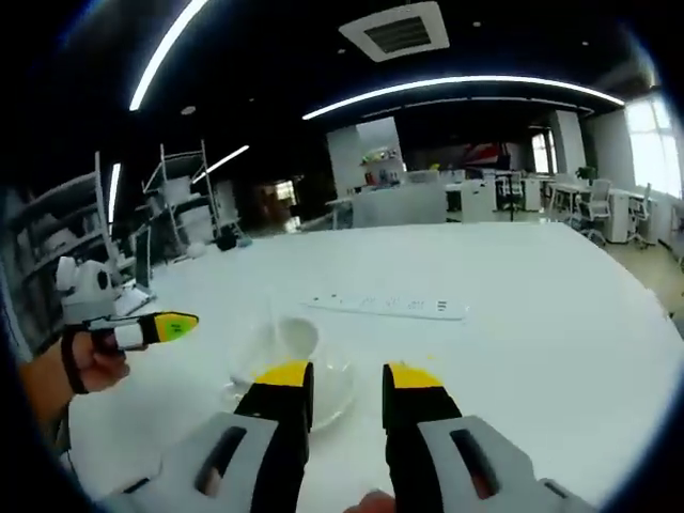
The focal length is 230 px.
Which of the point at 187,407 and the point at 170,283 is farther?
the point at 170,283

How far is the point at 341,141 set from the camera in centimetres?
506.4

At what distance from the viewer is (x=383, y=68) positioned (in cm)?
238.1

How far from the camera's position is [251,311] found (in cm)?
42.3

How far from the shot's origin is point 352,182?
5340mm

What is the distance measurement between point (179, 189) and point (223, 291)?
255.9 centimetres

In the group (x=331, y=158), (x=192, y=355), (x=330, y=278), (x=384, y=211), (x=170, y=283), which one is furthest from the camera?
(x=331, y=158)

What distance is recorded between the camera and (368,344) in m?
0.281

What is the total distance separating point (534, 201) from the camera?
3658 millimetres

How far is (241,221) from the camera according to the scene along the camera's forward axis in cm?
496.9

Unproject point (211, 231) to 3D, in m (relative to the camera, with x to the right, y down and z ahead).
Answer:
(-1.661, -0.332, 2.384)

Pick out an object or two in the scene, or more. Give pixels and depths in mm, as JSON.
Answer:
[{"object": "white table", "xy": [535, 321], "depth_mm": 223}, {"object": "cup", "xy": [286, 340], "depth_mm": 231}]

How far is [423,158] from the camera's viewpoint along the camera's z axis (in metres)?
4.578

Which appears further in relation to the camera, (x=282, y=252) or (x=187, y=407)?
(x=282, y=252)

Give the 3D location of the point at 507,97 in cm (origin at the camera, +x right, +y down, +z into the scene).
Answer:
(335.0, -338.1, 291.2)

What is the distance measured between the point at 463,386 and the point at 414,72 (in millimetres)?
3815

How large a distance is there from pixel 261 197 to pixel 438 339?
17.768ft

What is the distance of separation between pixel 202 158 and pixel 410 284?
2.959m
